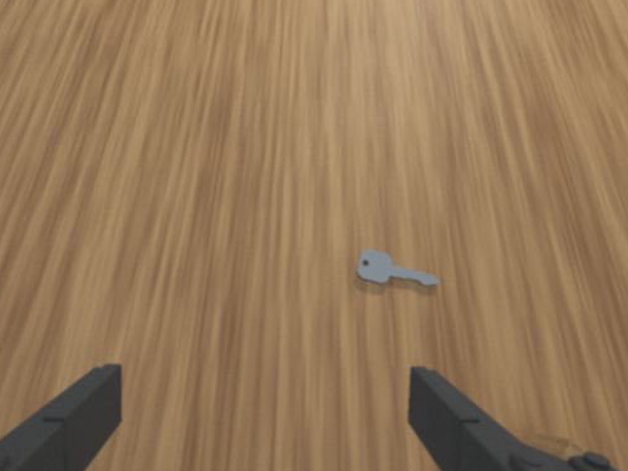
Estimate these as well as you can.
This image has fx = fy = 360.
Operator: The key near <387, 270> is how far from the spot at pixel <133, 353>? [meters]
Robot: 0.152 m
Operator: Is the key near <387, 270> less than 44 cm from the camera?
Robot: yes
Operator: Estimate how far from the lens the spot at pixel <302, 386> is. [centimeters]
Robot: 18.7 cm
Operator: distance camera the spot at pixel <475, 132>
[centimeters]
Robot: 26.3 cm
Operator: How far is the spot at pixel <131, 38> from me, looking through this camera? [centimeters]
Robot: 28.6 cm
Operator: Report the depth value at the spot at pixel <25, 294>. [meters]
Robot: 0.197 m
